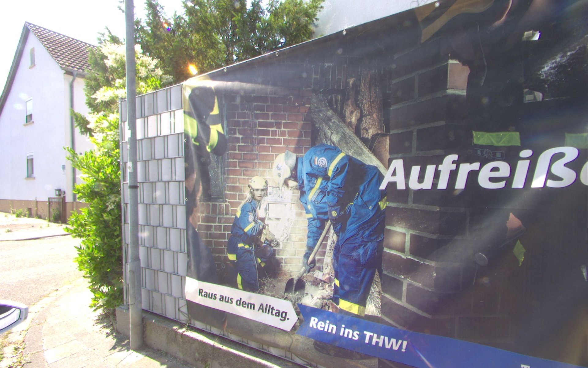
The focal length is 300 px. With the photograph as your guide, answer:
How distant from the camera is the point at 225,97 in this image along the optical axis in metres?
2.31

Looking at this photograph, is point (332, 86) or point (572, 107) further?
point (332, 86)

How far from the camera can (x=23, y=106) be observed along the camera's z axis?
634 inches

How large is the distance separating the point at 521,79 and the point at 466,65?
23 centimetres

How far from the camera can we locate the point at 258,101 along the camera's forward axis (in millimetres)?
2112

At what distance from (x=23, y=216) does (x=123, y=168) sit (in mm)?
17076

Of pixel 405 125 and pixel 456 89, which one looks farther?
pixel 405 125

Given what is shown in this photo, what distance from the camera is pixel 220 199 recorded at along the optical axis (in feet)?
7.69

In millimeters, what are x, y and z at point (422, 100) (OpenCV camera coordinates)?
(604, -405, 1420)

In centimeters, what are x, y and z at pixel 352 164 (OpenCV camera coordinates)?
(32, -13, 166)

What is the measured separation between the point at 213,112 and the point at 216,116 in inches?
1.7

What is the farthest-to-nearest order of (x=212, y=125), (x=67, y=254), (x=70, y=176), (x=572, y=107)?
1. (x=70, y=176)
2. (x=67, y=254)
3. (x=212, y=125)
4. (x=572, y=107)

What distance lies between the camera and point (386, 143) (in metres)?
1.58

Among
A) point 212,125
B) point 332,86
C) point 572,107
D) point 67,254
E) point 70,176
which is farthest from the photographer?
point 70,176

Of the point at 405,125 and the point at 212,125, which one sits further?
the point at 212,125

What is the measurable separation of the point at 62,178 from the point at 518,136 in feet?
54.9

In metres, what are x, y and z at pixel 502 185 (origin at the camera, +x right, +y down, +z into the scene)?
(0.95, -0.02, 1.38)

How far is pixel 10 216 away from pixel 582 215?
20.8 metres

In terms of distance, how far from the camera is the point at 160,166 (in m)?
2.78

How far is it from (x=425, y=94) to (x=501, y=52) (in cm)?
33

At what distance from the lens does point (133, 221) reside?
279 centimetres

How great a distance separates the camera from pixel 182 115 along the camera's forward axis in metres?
2.60

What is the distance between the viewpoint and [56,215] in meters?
13.4
